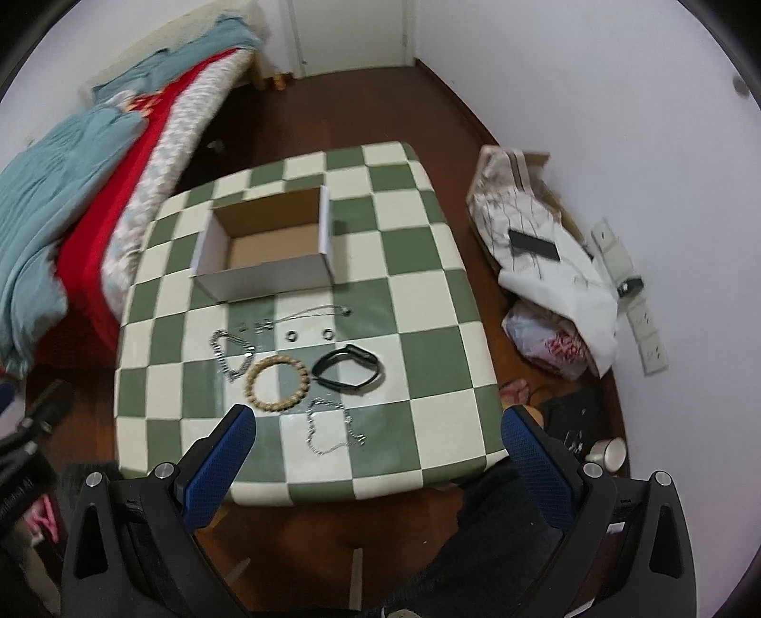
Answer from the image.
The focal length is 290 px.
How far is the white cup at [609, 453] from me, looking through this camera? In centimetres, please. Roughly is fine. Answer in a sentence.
The white cup at [609, 453] is at a depth of 54 centimetres.
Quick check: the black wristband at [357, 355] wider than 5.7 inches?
no
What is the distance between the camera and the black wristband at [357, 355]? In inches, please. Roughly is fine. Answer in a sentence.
The black wristband at [357, 355] has a depth from the camera of 13 inches.
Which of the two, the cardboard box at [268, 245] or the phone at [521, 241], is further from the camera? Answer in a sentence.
Out of the cardboard box at [268, 245] and the phone at [521, 241], the one further from the camera is the phone.
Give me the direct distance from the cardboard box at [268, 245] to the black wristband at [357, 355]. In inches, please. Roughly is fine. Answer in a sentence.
The distance from the cardboard box at [268, 245] to the black wristband at [357, 355] is 9 inches.
